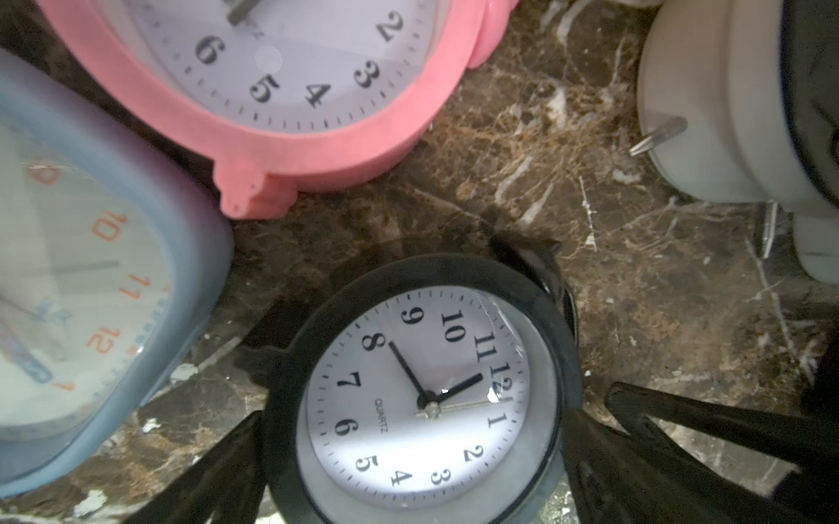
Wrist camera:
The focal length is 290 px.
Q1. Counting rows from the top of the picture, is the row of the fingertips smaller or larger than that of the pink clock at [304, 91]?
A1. The row number is larger for the fingertips.

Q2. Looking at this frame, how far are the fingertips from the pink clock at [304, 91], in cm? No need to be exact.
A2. It measures 10 centimeters.

